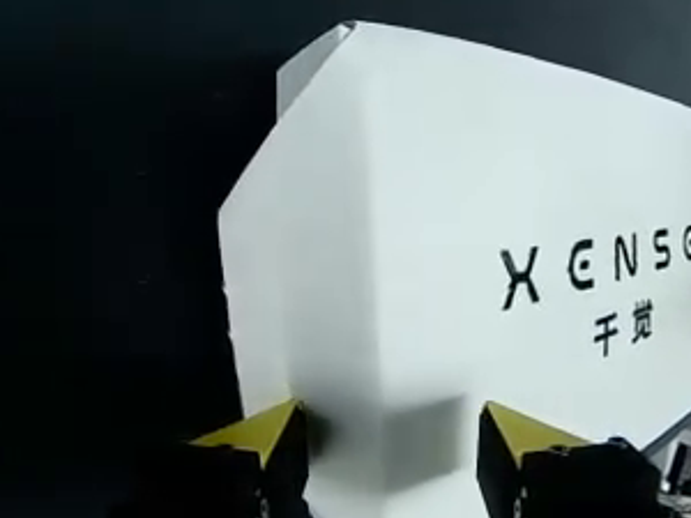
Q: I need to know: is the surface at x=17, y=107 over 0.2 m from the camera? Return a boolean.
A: false
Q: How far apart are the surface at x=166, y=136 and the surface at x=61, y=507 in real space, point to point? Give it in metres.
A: approximately 0.110 m
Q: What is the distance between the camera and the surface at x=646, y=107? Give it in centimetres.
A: approximately 14.5 cm
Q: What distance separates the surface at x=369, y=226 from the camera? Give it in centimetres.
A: approximately 9.6 cm
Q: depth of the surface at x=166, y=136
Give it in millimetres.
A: approximately 117 mm
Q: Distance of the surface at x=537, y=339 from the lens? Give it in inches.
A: approximately 5.0 in
